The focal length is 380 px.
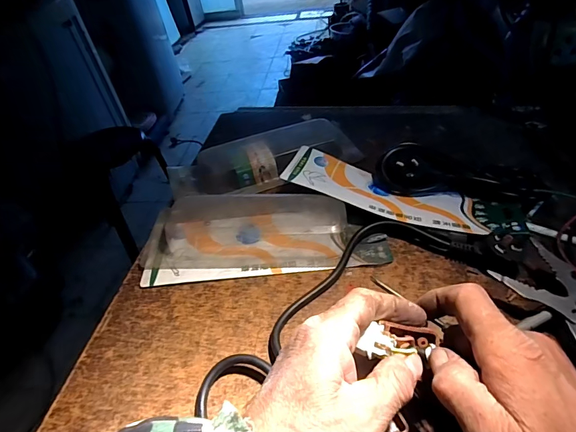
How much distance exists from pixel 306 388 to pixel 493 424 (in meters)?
0.09

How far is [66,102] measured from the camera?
1592 millimetres

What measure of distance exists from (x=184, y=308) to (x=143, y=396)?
0.263ft

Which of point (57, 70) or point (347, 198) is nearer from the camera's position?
point (347, 198)

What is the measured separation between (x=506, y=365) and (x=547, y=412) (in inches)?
1.00

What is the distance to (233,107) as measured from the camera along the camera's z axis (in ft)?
8.54

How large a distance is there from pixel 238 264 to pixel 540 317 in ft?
0.87

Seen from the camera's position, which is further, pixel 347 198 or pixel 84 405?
pixel 347 198

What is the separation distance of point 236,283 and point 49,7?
168.7 cm

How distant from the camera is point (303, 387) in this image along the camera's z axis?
0.20 m

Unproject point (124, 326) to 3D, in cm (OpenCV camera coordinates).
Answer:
(-14.8, 10.0, 34.7)

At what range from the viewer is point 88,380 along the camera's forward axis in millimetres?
311

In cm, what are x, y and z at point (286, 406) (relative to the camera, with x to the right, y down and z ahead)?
(-0.1, 9.9, 20.1)

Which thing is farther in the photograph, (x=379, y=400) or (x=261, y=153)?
(x=261, y=153)

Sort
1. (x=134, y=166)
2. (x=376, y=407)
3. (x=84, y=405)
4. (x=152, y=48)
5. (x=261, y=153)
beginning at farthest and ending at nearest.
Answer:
(x=152, y=48) > (x=134, y=166) > (x=261, y=153) > (x=84, y=405) > (x=376, y=407)

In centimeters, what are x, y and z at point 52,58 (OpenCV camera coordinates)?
(-93.2, -62.2, 151.7)

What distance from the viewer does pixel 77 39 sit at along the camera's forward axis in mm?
1622

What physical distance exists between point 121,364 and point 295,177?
0.24 metres

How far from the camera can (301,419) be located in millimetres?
195

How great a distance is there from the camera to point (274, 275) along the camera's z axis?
374 millimetres

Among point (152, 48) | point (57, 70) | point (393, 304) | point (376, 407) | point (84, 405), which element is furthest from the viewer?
point (152, 48)

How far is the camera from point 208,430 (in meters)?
0.21

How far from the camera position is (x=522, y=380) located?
192 mm
